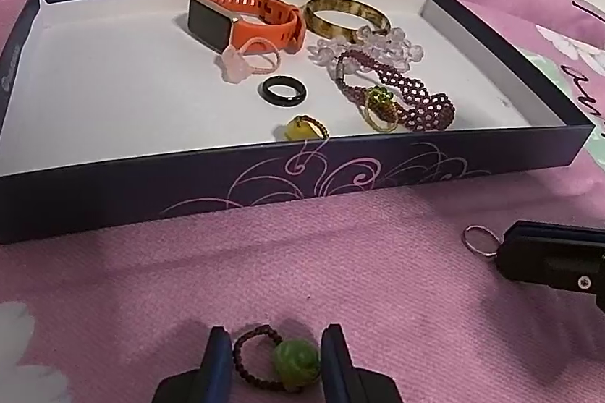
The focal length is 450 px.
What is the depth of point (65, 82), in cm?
20.1
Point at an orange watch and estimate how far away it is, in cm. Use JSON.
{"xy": [215, 13], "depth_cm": 22.1}
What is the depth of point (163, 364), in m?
0.124
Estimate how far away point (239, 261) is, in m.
0.151
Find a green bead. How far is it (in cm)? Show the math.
Pixel: (295, 359)
Edges: (296, 339), (296, 390)
Size in pixels = 390 - 339 = 51 px
Physical size ≈ 1.5 cm
Distance from the camera = focal length · physical size / size in pixels = 450 · 1.5 / 51 = 13.2 cm
